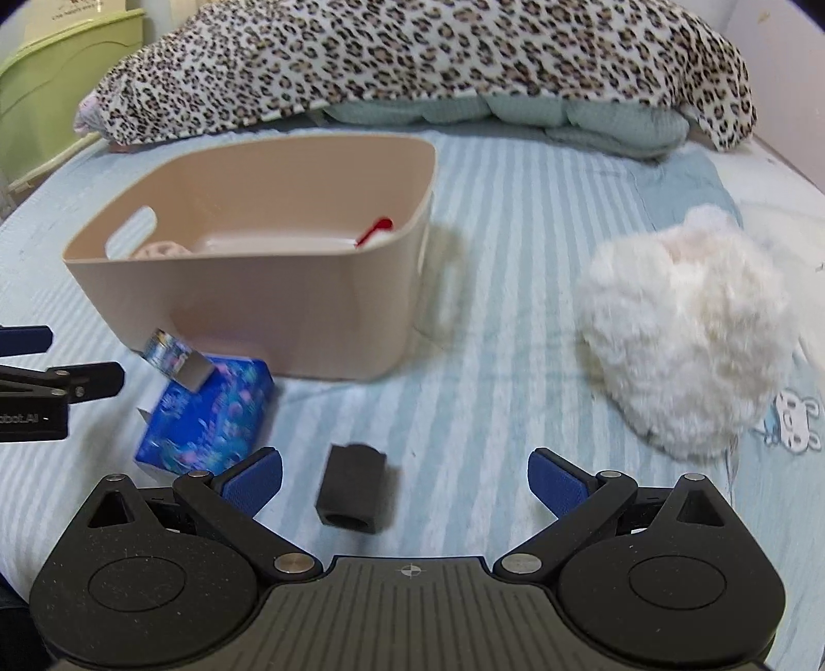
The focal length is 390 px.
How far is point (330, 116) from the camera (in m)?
0.645
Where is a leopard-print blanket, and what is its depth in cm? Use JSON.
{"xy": [245, 61], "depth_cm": 50.6}
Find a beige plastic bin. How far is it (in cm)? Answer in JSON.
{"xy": [270, 278], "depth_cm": 19.0}
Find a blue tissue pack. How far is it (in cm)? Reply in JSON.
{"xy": [207, 429], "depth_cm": 20.5}
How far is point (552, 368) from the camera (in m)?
0.272
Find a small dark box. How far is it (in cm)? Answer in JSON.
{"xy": [353, 474], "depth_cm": 20.1}
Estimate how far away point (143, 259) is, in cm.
18.3
